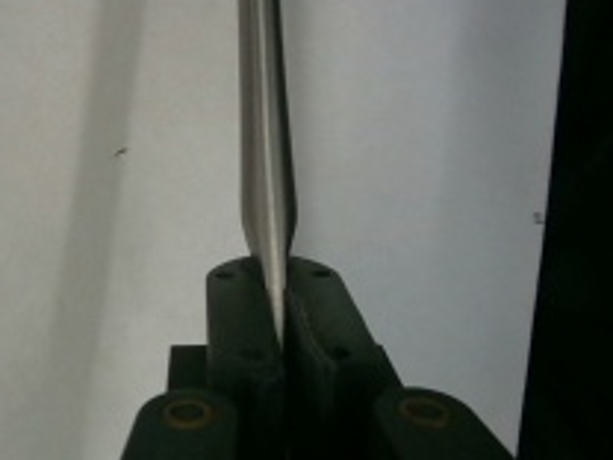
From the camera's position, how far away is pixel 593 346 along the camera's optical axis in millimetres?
234

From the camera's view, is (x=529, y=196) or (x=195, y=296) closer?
(x=195, y=296)

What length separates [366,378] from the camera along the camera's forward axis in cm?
7.7

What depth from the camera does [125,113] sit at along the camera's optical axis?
0.514ft

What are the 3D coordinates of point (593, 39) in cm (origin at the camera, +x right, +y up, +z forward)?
(9.8, 6.5, 24.1)

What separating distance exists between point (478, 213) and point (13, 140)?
120 millimetres

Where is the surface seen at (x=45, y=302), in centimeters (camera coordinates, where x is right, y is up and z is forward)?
(-6.3, -1.7, 14.7)

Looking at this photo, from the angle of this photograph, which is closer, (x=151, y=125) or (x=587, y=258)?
(x=151, y=125)

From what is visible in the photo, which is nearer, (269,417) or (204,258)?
(269,417)

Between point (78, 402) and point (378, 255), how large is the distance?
0.274 ft

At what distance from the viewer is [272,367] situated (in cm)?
7.8

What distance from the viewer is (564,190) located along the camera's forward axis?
226 mm

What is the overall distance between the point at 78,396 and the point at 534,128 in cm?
13.7

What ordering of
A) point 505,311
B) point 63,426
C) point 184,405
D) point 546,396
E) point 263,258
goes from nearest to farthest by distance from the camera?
point 184,405 → point 263,258 → point 63,426 → point 505,311 → point 546,396

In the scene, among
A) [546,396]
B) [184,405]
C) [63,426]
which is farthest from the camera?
[546,396]

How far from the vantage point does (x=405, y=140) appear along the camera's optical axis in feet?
0.565

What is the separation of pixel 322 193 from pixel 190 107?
40 mm

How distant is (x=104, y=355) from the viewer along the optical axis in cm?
14.9

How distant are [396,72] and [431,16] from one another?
18 mm

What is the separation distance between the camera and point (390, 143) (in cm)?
17.1

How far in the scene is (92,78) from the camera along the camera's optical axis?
15.6 centimetres

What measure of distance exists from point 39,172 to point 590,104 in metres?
0.182

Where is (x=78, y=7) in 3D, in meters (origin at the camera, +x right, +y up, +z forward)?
(-0.058, 0.056, 0.157)
